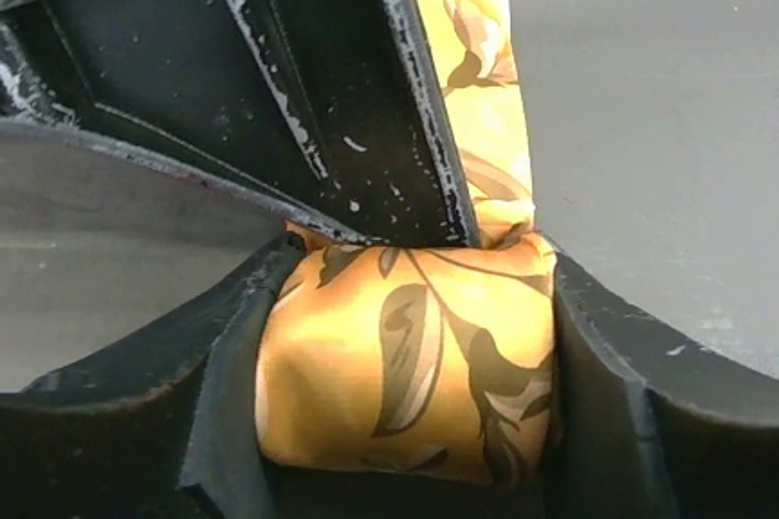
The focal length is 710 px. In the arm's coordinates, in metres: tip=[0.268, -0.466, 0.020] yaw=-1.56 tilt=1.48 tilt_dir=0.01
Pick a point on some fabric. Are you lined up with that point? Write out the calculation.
Fabric: at (406, 357)
Going straight down, the gripper lands at: (410, 250)
Offset right in the picture ≈ 0.000 m
Offset up in the picture ≈ -0.033 m
Picture right, in the arm's axes = (cos(yaw), sin(yaw)) = (cos(-1.56), sin(-1.56)) = (0.011, -1.000)
Picture up, in the arm's axes = (-sin(yaw), cos(yaw)) = (1.000, 0.011)
Move = offset right × picture right + offset up × picture up = 0.000 × (0.011, -1.000) + (-0.033) × (1.000, 0.011) = (-0.033, 0.000) m
Goal = tip + move = (0.268, -0.466) + (-0.033, 0.000) = (0.235, -0.466) m
Distance to move = √((-0.033)² + 0.000²) = 0.033 m
Lined up (within 0.02 m)? 0.033 ≥ 0.02, so no
